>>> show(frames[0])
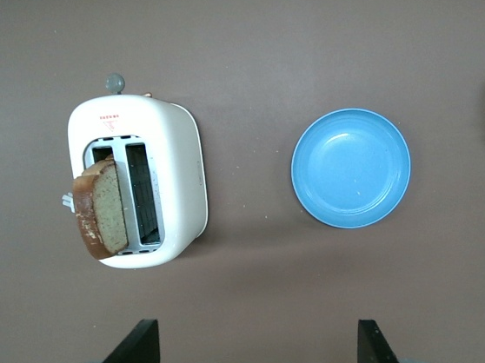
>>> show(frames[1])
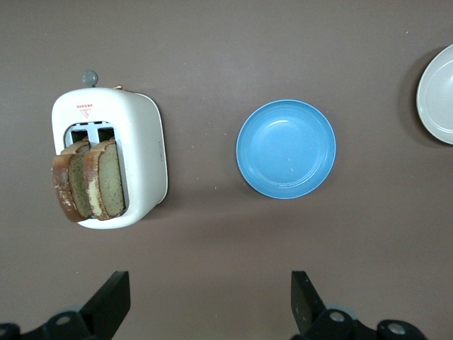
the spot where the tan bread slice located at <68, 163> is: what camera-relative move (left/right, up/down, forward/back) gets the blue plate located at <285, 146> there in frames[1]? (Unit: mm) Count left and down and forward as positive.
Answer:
[328, 41, -204]
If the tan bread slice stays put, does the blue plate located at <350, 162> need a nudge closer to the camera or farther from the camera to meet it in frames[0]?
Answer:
closer
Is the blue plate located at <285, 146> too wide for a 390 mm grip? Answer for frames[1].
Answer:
no
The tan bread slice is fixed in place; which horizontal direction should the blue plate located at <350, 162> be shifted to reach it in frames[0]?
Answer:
left
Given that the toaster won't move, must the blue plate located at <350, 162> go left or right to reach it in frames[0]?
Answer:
left
